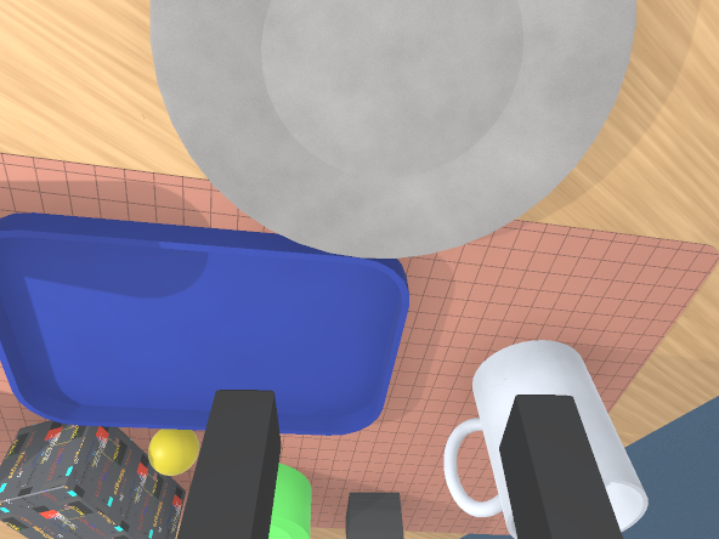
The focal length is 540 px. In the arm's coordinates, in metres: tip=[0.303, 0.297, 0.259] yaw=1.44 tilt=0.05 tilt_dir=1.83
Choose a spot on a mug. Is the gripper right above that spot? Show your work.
Mug: pixel (542, 376)
Going straight down, the gripper lands at: (361, 104)
Gap right in the image ≈ 0.132 m
Gap up in the image ≈ -0.188 m
Image right, in the arm's axes = (cos(yaw), sin(yaw)) = (cos(1.44), sin(1.44)) = (0.130, 0.991)
Image up, in the arm's axes = (-sin(yaw), cos(yaw)) = (-0.991, 0.130)
Move = gap right × image right + gap up × image up = 0.132 × (0.130, 0.991) + (-0.188) × (-0.991, 0.130) = (0.203, 0.106) m
Target = tip + move = (0.303, 0.297) + (0.203, 0.106) = (0.506, 0.403) m
Distance to move = √(0.203² + 0.106²) = 0.229 m
Lined up (within 0.02 m)? 0.229 ≥ 0.02, so no
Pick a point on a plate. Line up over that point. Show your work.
Plate: pixel (390, 86)
Going straight down, the gripper lands at: (361, 104)
Gap right in the image ≈ 0.015 m
Gap up in the image ≈ 0.010 m
Image right, in the arm's axes = (cos(yaw), sin(yaw)) = (cos(1.44), sin(1.44)) = (0.130, 0.991)
Image up, in the arm's axes = (-sin(yaw), cos(yaw)) = (-0.991, 0.130)
Move = gap right × image right + gap up × image up = 0.015 × (0.130, 0.991) + 0.010 × (-0.991, 0.130) = (-0.008, 0.016) m
Target = tip + move = (0.303, 0.297) + (-0.008, 0.016) = (0.295, 0.313) m
Distance to move = √((-0.008)² + 0.016²) = 0.018 m
Lined up before moving (within 0.02 m)? 0.018 < 0.02, so yes
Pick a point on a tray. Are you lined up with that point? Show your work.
Tray: pixel (186, 323)
Going straight down, the gripper lands at: (361, 104)
Gap right in the image ≈ -0.119 m
Gap up in the image ≈ -0.162 m
Image right, in the arm's axes = (cos(yaw), sin(yaw)) = (cos(1.44), sin(1.44)) = (0.130, 0.991)
Image up, in the arm's axes = (-sin(yaw), cos(yaw)) = (-0.991, 0.130)
Move = gap right × image right + gap up × image up = -0.119 × (0.130, 0.991) + (-0.162) × (-0.991, 0.130) = (0.145, -0.139) m
Target = tip + move = (0.303, 0.297) + (0.145, -0.139) = (0.448, 0.158) m
Distance to move = √(0.145² + (-0.139)²) = 0.201 m
Lined up (within 0.02 m)? 0.201 ≥ 0.02, so no
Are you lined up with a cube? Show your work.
Cube: pixel (374, 516)
Going straight down, the gripper lands at: (361, 104)
Gap right in the image ≈ 0.021 m
Gap up in the image ≈ -0.401 m
Image right, in the arm's axes = (cos(yaw), sin(yaw)) = (cos(1.44), sin(1.44)) = (0.130, 0.991)
Image up, in the arm's axes = (-sin(yaw), cos(yaw)) = (-0.991, 0.130)
Move = gap right × image right + gap up × image up = 0.021 × (0.130, 0.991) + (-0.401) × (-0.991, 0.130) = (0.400, -0.031) m
Target = tip + move = (0.303, 0.297) + (0.400, -0.031) = (0.703, 0.266) m
Distance to move = √(0.400² + (-0.031)²) = 0.401 m
Lined up (within 0.02 m)? 0.401 ≥ 0.02, so no
